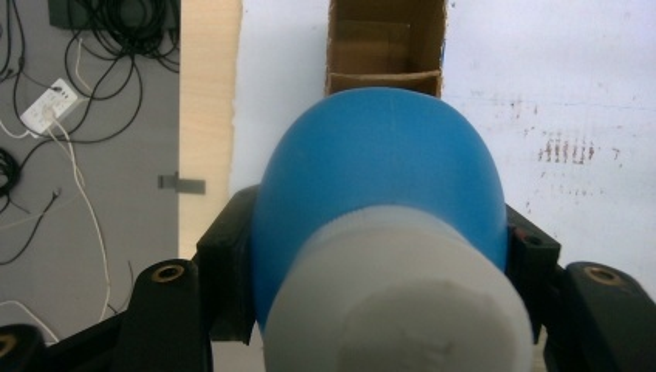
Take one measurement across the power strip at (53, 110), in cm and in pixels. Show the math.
Physical span ≈ 10.8 cm
Opposite edges: (39, 96), (61, 118)
Span in the image = √((61 - 39)² + (118 - 96)²) = 31 px
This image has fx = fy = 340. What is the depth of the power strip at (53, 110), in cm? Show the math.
Distance = focal length × physical span / span in the image = 340 × 10.8 / 31 = 118.5 cm
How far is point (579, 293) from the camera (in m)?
0.06
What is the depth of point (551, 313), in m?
0.07
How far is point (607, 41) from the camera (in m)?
0.43
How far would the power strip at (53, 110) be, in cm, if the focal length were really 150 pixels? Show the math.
Distance = focal length × physical span / span in the image = 150 × 10.8 / 31 = 52.3 cm
